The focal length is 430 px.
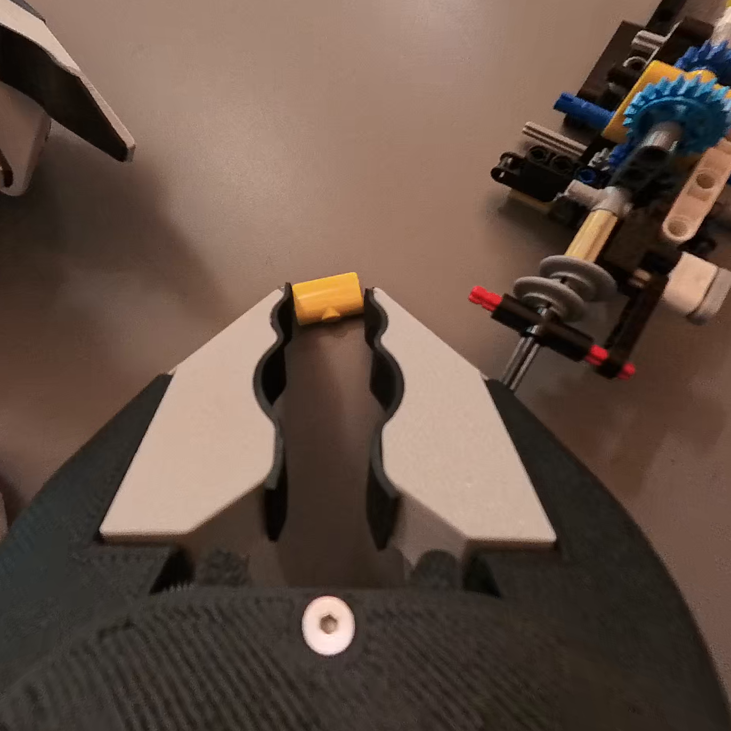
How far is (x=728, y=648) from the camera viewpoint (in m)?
0.13

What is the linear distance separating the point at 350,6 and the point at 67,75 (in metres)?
0.14

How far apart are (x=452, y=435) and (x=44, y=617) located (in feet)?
0.22

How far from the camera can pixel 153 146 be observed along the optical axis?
17.3cm

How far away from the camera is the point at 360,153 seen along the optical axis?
168 millimetres

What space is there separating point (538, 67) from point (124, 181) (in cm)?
18.0

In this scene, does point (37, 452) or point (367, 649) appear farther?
point (37, 452)

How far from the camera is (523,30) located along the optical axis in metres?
0.17

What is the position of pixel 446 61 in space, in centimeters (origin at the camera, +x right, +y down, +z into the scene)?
(3.3, -13.1, 17.4)

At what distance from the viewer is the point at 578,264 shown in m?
0.11

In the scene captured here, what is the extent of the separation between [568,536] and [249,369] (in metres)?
0.07

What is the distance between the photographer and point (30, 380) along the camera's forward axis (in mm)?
156

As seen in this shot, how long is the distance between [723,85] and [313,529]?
16.4 cm

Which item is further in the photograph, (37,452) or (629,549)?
(37,452)

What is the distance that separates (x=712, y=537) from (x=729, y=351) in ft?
0.19

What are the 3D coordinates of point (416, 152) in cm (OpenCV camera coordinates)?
(1.9, -8.7, 16.7)

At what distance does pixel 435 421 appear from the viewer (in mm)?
85

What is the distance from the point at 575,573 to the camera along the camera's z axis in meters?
0.06

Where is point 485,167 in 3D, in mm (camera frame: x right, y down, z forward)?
(45, -79, 164)

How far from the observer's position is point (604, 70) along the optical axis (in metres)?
0.15
